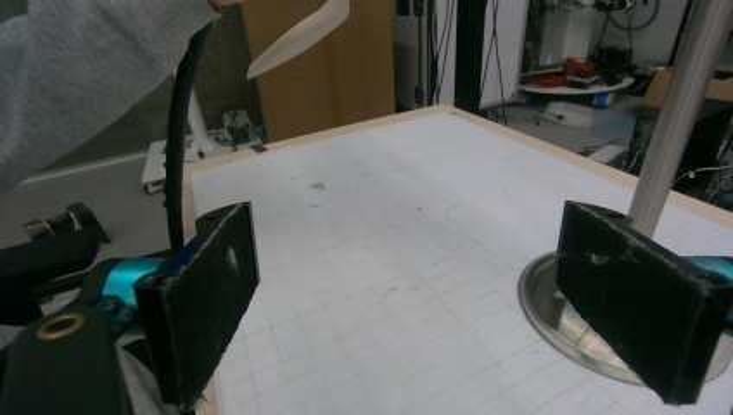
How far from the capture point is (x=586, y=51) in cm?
329.5

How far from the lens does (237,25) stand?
86.89 inches

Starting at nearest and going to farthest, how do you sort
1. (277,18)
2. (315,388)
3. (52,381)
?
1. (52,381)
2. (315,388)
3. (277,18)

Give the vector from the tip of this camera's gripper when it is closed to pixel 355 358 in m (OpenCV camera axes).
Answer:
(-0.017, 0.109, 0.173)

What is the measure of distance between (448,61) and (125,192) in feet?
6.650

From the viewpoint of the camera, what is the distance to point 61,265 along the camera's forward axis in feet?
1.202

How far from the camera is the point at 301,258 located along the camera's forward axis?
15.73 inches

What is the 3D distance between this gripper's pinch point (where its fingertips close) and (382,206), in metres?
0.368

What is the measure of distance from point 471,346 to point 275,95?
6.319 feet

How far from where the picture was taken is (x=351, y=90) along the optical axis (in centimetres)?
212.3

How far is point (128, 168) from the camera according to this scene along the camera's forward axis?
2652 mm

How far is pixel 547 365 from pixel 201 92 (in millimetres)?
2474

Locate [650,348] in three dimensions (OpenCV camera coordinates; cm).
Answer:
(5.0, 2.5, 6.6)

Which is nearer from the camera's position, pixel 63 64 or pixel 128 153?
pixel 63 64

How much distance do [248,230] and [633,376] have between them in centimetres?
28.3

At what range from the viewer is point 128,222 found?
1972 millimetres

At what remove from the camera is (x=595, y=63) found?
331.9cm

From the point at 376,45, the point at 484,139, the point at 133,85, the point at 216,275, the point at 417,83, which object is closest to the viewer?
the point at 216,275

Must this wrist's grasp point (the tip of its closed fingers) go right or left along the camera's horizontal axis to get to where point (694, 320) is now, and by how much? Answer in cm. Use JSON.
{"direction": "right", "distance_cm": 4.2}

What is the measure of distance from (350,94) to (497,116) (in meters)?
1.230

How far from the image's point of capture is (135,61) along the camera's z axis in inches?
12.26

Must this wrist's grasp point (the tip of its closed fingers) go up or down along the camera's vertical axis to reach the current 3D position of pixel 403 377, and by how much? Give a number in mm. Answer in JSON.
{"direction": "down", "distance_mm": 115}

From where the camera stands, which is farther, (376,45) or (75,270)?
(376,45)

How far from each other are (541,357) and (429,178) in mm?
305

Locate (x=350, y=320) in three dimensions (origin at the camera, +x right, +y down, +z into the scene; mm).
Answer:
(-14, 96, 318)

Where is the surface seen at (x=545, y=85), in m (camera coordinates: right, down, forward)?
(1.520, -1.030, 3.175)

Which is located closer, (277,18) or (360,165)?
(360,165)
